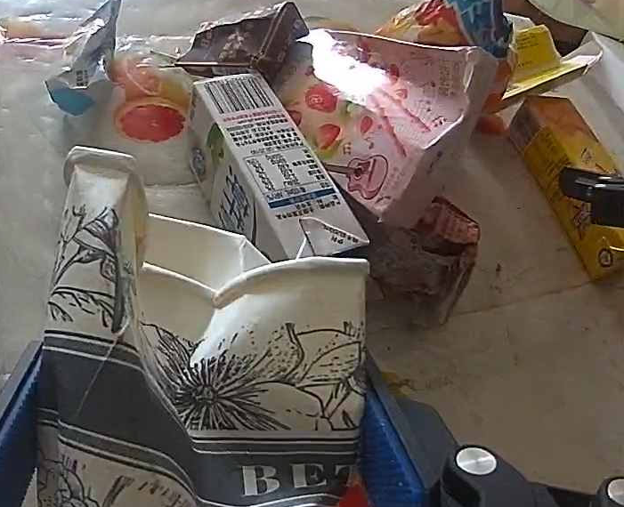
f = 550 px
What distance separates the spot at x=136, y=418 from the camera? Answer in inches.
Looks like 3.5 inches.
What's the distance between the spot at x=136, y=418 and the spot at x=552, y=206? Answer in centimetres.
About 34.2 centimetres.
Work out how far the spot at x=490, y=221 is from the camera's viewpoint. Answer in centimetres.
33.4 centimetres or so.
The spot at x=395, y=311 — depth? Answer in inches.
Somewhere near 10.8 inches.
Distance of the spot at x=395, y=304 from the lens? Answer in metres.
The depth is 0.277 metres.
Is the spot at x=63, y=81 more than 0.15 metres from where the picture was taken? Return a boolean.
true
